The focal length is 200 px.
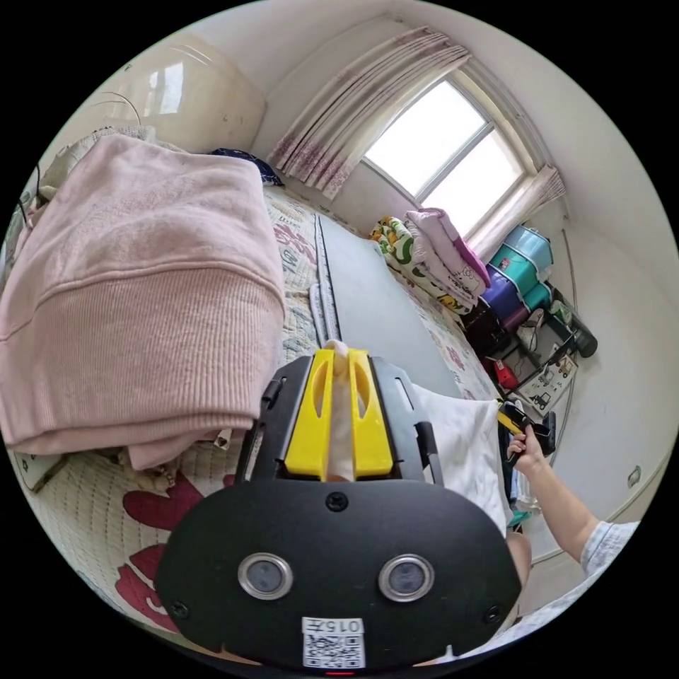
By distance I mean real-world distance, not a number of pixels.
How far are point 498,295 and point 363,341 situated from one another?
2218 mm

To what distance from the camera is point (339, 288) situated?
59.3 cm

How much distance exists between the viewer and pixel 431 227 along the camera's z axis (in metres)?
1.247

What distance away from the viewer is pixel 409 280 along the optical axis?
1.500m

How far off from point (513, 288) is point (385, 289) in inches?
76.69

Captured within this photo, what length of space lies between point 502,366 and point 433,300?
4.357 feet

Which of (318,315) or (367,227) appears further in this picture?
(367,227)

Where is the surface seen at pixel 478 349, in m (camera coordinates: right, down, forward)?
(1.746, 0.054, 2.165)

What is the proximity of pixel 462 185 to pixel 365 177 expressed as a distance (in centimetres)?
128.9

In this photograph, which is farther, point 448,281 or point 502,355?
point 502,355

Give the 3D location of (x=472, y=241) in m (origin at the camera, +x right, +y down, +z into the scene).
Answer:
(1.695, -1.329, 2.007)

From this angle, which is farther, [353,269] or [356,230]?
[356,230]

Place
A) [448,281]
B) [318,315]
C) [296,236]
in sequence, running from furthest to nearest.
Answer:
[448,281] > [296,236] > [318,315]

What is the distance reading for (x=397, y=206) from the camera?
5.801ft

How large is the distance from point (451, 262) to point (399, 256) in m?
0.444

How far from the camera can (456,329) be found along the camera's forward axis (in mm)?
1577

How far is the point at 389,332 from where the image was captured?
1.937 feet

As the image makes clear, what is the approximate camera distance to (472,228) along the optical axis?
6.494ft

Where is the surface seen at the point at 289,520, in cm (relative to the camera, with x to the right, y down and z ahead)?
(-1.4, 4.8, 4.1)

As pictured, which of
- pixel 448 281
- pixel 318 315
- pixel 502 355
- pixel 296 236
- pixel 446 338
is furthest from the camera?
pixel 502 355

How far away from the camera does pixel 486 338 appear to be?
2079mm

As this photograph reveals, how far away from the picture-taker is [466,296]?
1577 mm

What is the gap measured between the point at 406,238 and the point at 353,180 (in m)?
0.958
